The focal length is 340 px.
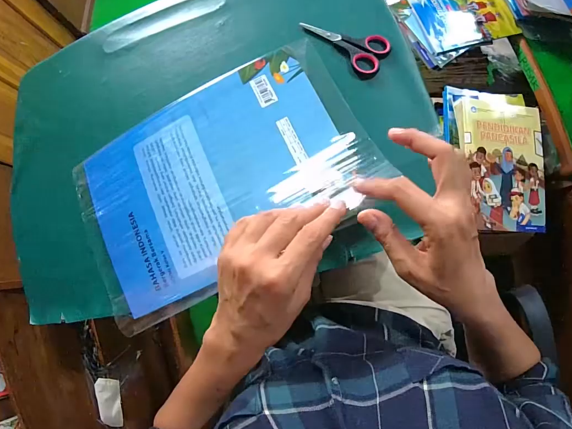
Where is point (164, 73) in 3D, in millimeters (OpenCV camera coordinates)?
(-155, -174, 379)

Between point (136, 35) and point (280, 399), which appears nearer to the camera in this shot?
point (280, 399)

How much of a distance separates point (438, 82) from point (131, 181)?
90.5 cm

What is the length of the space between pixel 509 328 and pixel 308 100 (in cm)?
31.4

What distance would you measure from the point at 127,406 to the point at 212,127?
763 millimetres

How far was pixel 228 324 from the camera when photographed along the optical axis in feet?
0.84

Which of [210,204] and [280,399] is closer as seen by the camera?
[280,399]

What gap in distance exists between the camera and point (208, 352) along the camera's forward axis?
271 millimetres

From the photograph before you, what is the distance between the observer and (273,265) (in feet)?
0.77

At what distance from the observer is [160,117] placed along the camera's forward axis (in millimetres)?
371

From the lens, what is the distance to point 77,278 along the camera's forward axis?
0.37m

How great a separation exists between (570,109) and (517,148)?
0.24 m

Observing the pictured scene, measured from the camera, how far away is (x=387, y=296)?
0.47 metres

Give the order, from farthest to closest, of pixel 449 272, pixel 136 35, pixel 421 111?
pixel 136 35, pixel 421 111, pixel 449 272

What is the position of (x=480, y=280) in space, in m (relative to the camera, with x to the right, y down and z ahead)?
(0.153, 0.054, 0.233)

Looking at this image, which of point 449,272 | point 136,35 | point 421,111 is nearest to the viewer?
point 449,272

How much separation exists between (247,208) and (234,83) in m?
0.14

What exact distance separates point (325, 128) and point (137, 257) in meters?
0.25

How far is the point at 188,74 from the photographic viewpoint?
0.38m

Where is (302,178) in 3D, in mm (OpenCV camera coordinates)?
(16, -37, 343)

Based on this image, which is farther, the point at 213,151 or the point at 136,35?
the point at 136,35

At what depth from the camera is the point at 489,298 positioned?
24.2 centimetres

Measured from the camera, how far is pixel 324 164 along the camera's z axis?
341mm
